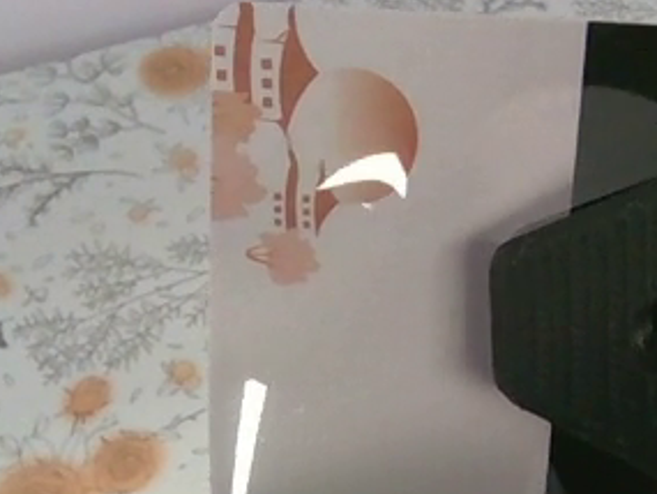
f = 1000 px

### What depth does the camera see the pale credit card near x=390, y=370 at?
98 mm or so.

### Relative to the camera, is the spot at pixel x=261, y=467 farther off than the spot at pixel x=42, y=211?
no

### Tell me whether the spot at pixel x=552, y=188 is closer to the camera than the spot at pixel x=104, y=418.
yes

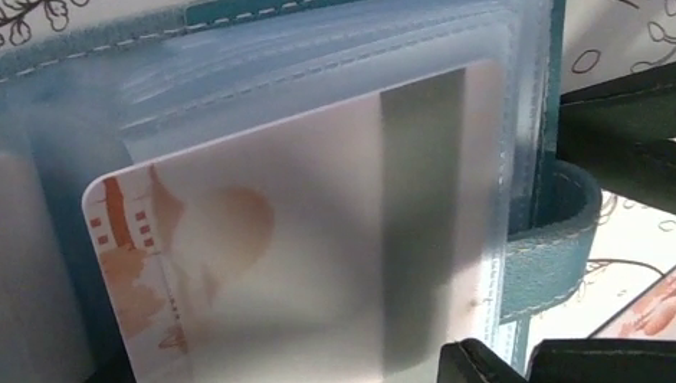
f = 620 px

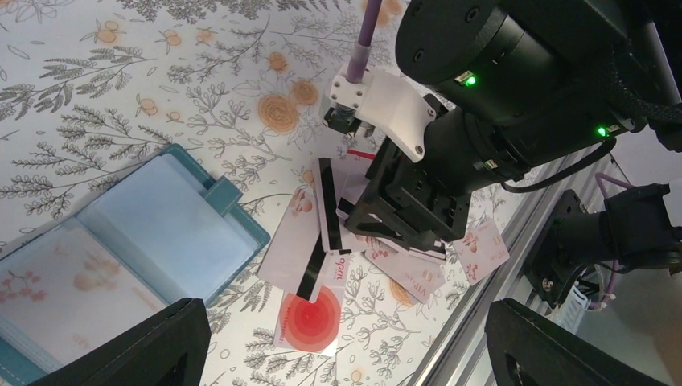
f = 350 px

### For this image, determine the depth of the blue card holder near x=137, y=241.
Approximately 225 mm.

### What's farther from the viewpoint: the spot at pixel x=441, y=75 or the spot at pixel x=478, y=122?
The spot at pixel x=478, y=122 is more distant.

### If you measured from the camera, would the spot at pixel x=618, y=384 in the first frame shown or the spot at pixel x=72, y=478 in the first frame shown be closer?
It's the spot at pixel x=618, y=384 in the first frame shown.

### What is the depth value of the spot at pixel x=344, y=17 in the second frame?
It's roughly 77 mm from the lens.

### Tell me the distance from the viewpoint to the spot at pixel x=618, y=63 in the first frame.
Around 89 mm.

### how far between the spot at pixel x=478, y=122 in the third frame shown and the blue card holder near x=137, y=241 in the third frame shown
Estimated: 225 mm.

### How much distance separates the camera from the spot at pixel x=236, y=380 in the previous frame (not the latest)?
Maybe 84 mm.

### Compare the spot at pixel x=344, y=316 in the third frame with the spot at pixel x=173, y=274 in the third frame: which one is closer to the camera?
Should be the spot at pixel x=173, y=274 in the third frame.

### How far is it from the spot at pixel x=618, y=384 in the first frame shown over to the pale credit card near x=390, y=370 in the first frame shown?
23 mm or so.

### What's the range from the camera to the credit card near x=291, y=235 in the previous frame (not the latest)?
Around 77 mm.

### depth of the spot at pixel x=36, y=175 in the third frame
Its depth is about 218 mm.

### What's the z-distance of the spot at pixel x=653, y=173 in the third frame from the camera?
Roughly 643 mm.

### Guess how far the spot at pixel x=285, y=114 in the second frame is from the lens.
69 mm or so.

